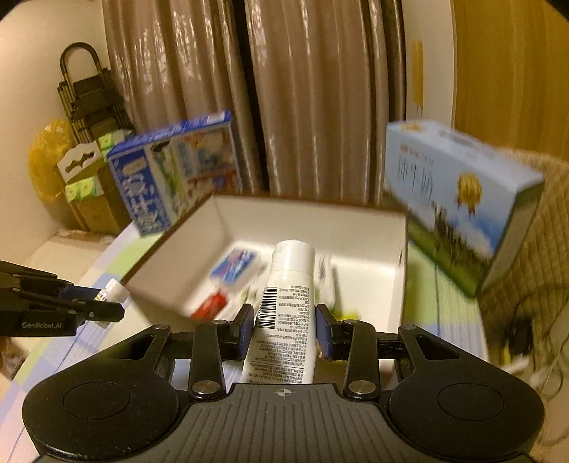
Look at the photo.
Tell me the distance from the viewpoint to the spot at (486, 242). Measure in inches.

11.3 inches

Compare the depth of the spot at (340, 151) and the spot at (448, 327). Which is farther?

the spot at (340, 151)

Please tell me the depth of the spot at (92, 187) as seen from the camera. Measure in inches.

37.9 inches

Which of the spot at (491, 247) or the spot at (451, 90) is the shorter distance from the camera?

the spot at (491, 247)

Estimate how far from the lens the spot at (192, 255) is. Measure in inches.

17.8 inches

